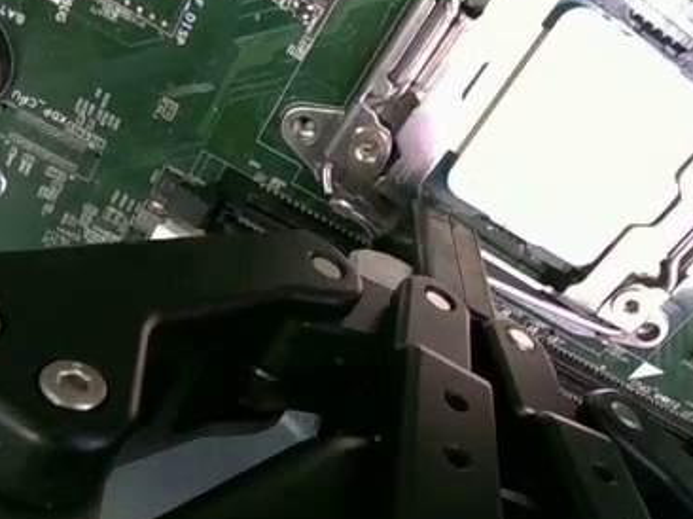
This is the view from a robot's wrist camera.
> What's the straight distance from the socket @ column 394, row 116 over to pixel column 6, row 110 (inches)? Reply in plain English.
A straight line from the socket @ column 394, row 116 to pixel column 6, row 110 would be 3.1 inches long.
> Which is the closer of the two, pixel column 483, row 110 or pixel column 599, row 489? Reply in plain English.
Of pixel column 483, row 110 and pixel column 599, row 489, the camera is closer to pixel column 599, row 489.
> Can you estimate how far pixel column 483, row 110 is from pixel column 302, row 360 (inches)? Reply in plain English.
distance from pixel column 302, row 360 to pixel column 483, row 110 is roughly 2.6 inches
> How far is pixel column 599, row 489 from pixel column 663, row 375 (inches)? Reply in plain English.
A string stretched from pixel column 599, row 489 to pixel column 663, row 375 would measure 4.2 inches.
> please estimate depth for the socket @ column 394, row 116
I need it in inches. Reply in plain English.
The socket @ column 394, row 116 has a depth from the camera of 5.9 inches.
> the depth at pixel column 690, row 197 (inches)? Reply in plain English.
Pixel column 690, row 197 sits 6.0 inches from the camera.
